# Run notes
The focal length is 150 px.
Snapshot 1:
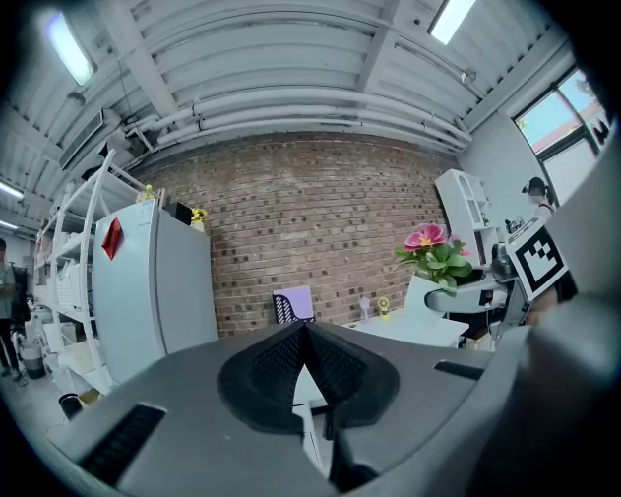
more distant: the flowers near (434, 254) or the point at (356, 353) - The flowers near (434, 254).
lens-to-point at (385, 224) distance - 123 cm.
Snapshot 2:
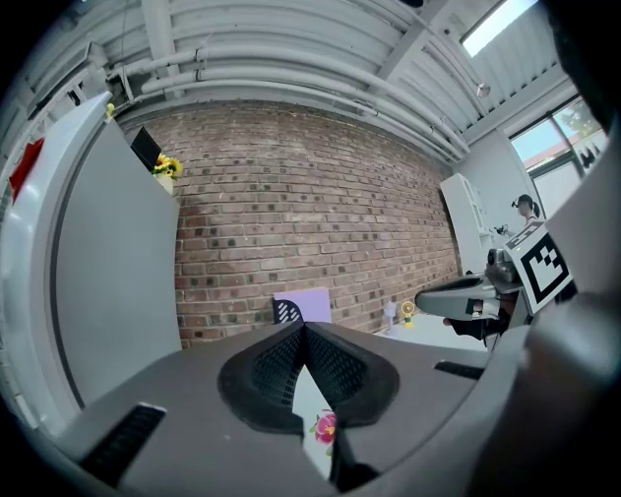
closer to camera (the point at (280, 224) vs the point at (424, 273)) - The point at (280, 224).
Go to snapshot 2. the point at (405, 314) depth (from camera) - 80 cm.
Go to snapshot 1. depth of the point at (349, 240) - 116 cm.
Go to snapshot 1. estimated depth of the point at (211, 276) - 97 cm.
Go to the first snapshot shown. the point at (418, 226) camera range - 129 cm.
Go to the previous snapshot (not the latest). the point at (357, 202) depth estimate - 123 cm.
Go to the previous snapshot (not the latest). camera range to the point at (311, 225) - 114 cm.
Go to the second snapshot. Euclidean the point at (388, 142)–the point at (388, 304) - 158 cm.
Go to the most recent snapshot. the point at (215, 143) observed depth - 72 cm.
